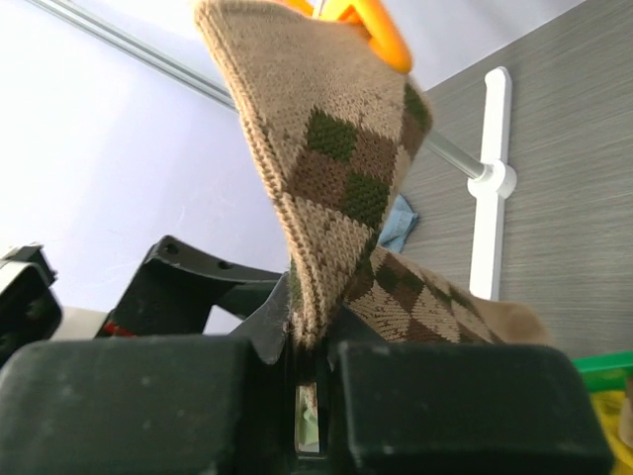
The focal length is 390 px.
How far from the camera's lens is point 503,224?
1.635 ft

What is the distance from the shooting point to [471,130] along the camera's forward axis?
2.000 feet

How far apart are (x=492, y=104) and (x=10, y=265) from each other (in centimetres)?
59.3

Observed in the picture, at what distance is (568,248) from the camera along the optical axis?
0.419 metres

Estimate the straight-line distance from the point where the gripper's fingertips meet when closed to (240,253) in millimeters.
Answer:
787

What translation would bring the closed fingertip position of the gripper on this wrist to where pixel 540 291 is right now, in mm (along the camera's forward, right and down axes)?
(280, 251, 43)

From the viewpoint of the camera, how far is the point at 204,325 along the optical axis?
238 millimetres

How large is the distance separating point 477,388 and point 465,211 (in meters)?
0.571

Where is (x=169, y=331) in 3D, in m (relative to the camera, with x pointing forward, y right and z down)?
(0.220, -0.084, 0.053)

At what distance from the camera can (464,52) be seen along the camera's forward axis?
647mm

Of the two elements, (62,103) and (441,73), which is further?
(62,103)

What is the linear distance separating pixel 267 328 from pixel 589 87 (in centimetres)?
54.5

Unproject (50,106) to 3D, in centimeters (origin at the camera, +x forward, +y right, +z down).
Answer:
(75.0, -52.3, -25.6)

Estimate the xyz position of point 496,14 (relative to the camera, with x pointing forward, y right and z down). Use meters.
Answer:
(0.565, 0.263, -0.329)

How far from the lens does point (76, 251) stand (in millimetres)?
749

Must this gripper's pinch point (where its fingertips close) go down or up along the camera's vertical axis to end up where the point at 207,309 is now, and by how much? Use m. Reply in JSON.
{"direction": "down", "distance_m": 0.027}

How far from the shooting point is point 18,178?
0.712 m

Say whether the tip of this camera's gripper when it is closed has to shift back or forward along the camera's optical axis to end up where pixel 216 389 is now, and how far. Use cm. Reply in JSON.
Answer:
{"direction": "back", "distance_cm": 11.2}

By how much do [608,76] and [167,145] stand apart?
31.03 inches

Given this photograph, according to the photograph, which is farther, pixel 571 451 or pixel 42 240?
pixel 42 240

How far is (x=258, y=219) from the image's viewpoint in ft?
3.108

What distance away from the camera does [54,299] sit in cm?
19.1

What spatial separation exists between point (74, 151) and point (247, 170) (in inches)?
14.26

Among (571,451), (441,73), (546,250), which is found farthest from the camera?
(441,73)

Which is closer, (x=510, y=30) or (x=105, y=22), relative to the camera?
(x=510, y=30)

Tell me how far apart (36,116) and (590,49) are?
3.019 ft

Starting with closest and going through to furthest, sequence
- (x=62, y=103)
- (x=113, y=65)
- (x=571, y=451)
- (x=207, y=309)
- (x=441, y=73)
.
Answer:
(x=571, y=451) < (x=207, y=309) < (x=441, y=73) < (x=62, y=103) < (x=113, y=65)
